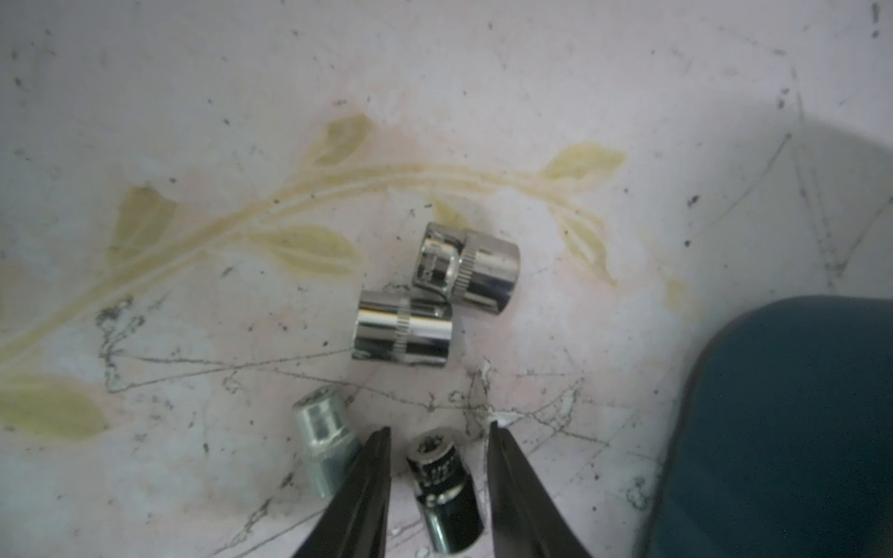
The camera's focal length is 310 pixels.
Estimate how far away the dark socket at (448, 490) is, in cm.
9.3
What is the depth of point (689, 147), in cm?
10.7
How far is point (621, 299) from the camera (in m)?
0.108
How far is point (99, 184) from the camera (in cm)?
8.1
